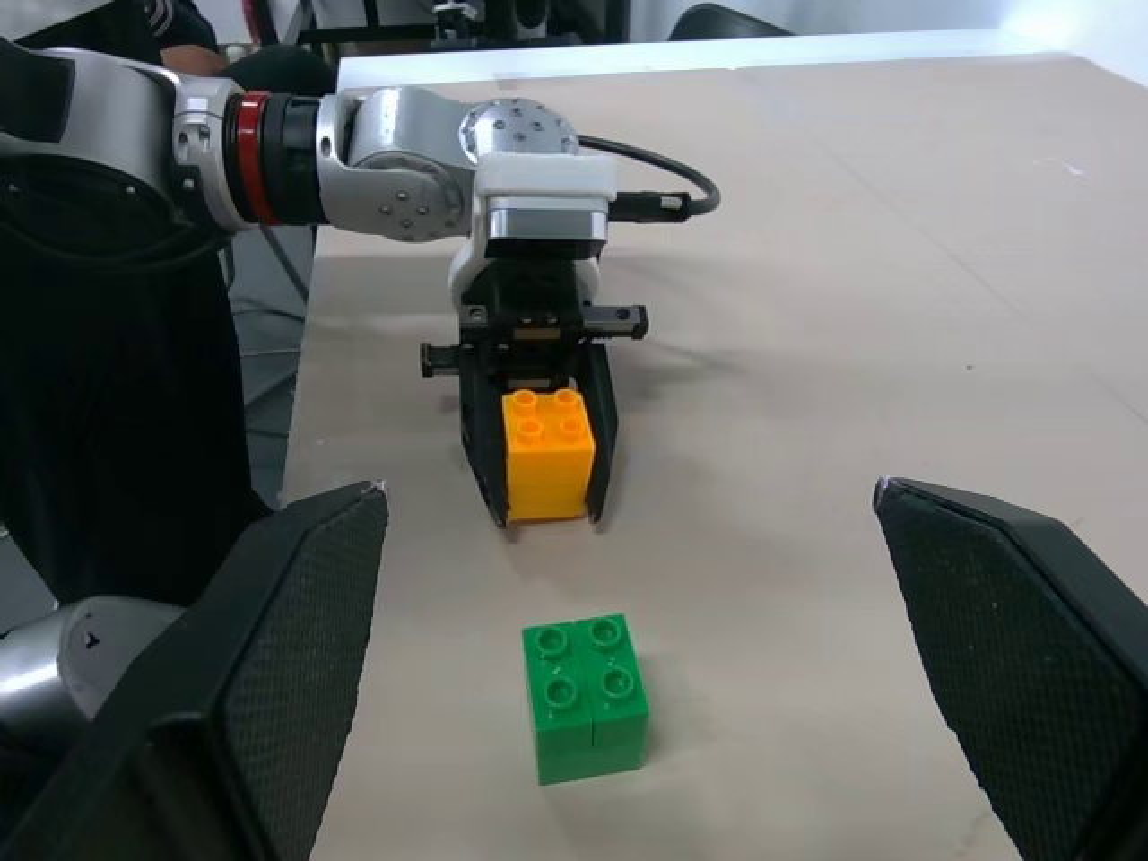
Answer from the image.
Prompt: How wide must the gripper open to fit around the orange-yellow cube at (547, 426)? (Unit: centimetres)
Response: approx. 3.0 centimetres

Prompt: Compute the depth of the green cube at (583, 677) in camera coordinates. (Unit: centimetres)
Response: approx. 18.7 centimetres

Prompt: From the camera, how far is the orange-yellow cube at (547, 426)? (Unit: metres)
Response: approx. 0.252 metres

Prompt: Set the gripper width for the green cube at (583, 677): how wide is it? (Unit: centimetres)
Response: approx. 2.9 centimetres

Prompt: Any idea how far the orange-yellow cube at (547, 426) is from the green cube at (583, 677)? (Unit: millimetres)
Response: approx. 93 millimetres

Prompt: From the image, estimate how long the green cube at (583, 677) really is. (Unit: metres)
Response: approx. 0.043 metres

